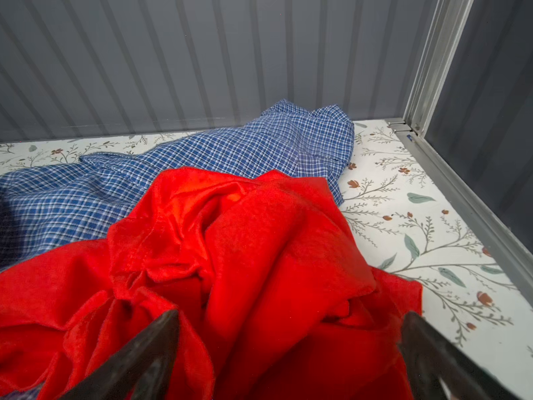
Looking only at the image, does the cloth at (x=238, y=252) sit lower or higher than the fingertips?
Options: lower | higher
higher
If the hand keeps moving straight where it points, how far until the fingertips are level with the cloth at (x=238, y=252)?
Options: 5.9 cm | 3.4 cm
3.4 cm
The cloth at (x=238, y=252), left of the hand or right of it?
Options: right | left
left
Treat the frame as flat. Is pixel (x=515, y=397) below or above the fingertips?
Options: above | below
below
